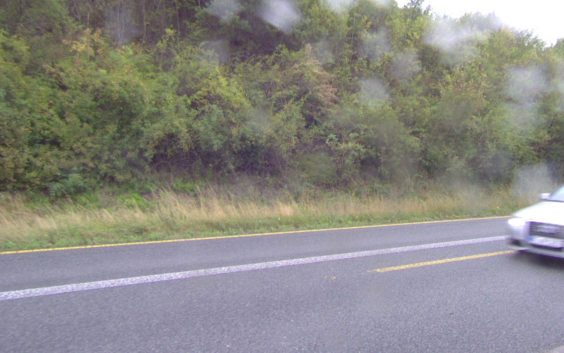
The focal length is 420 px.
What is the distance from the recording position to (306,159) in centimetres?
1534

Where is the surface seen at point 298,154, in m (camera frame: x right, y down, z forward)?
(0.61, -0.76, 15.32)

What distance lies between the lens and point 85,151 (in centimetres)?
1112

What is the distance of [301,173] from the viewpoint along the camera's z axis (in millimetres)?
13707

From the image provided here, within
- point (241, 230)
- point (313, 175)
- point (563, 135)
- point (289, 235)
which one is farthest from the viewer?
point (563, 135)

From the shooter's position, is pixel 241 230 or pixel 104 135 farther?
pixel 104 135

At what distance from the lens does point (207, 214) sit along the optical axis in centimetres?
1084

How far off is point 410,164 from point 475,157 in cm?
323

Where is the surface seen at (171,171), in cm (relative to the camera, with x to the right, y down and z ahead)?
(-344, -17, 1286)

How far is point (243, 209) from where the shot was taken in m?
11.2

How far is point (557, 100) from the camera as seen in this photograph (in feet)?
81.6

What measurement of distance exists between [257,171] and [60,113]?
6377 millimetres

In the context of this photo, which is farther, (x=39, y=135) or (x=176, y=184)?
(x=176, y=184)

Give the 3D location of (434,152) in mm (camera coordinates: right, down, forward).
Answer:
(6835, -1052, 18833)

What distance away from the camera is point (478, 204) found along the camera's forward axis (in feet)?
52.0

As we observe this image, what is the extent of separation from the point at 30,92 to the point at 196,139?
4.94 m

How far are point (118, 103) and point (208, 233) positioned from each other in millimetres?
5869

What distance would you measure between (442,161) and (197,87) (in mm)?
11686

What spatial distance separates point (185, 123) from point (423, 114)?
453 inches

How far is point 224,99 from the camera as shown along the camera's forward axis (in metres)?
13.1

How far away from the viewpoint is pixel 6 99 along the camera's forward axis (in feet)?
37.4

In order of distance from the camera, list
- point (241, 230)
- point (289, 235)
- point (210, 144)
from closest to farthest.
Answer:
1. point (289, 235)
2. point (241, 230)
3. point (210, 144)

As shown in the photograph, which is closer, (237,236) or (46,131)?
(237,236)
